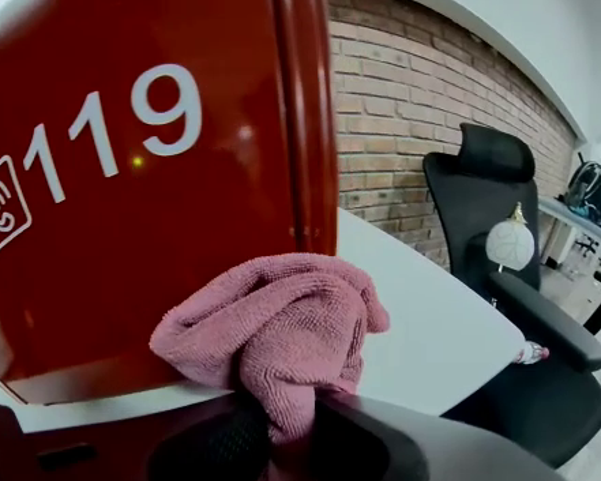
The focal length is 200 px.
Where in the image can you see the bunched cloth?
(267,326)

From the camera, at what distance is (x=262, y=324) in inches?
3.05

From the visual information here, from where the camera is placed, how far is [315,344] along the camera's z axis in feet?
0.243

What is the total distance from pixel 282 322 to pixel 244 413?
0.130ft

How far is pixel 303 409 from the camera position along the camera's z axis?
0.202ft

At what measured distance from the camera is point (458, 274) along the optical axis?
52.3 centimetres

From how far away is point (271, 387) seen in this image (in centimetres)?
6.3

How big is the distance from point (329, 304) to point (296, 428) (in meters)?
0.053

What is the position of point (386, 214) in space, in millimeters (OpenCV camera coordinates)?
(308, -100, 728)

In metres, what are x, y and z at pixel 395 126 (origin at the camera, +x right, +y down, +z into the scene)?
(0.293, -0.367, 0.600)

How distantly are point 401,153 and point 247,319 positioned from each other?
2.434ft

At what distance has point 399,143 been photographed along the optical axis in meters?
0.626

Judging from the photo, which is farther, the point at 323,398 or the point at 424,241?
the point at 424,241

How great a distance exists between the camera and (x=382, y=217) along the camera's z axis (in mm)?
728

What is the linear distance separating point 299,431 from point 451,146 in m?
0.953

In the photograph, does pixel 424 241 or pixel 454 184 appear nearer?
pixel 454 184

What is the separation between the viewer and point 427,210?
0.772m

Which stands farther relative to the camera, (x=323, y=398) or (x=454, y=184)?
(x=454, y=184)
